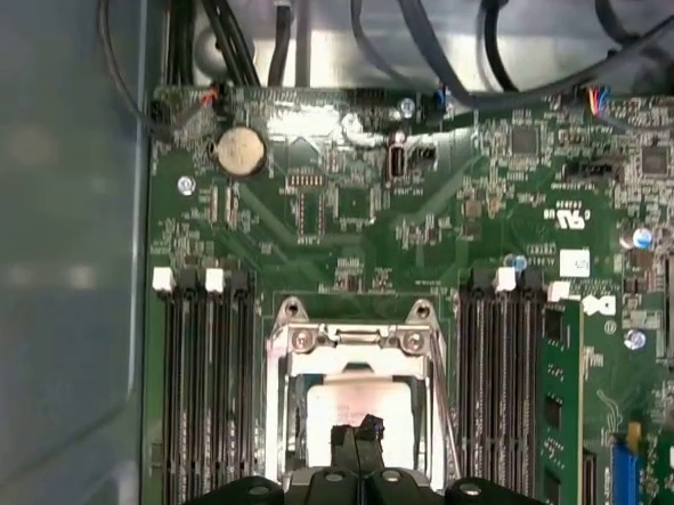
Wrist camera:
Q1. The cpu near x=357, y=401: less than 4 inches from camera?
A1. No.

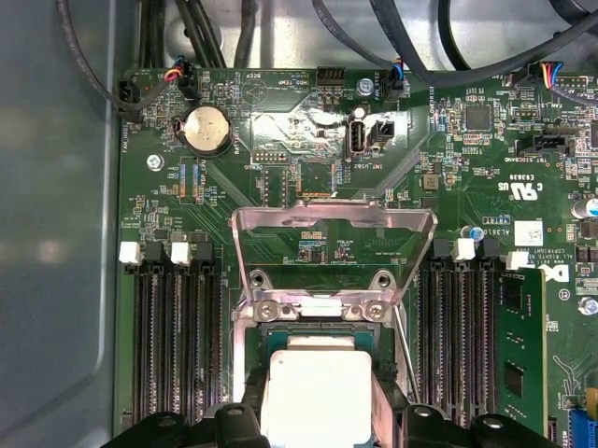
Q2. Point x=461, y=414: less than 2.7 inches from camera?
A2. No.

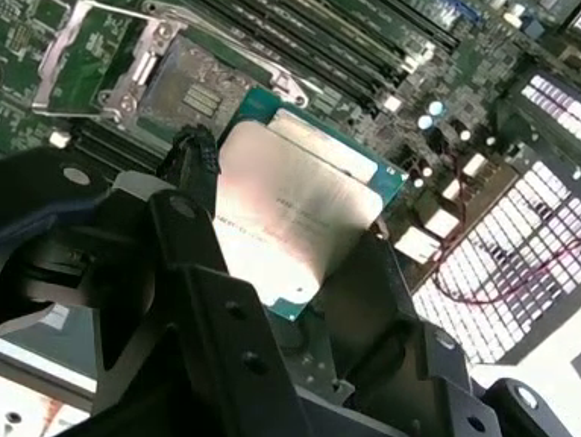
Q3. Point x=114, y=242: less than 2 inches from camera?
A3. No.

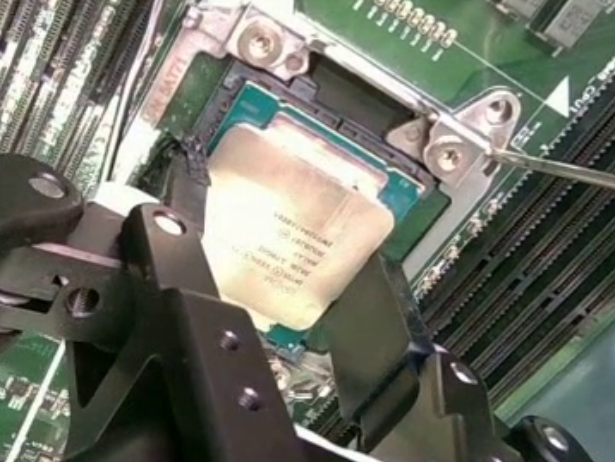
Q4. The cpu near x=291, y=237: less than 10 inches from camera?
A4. Yes.

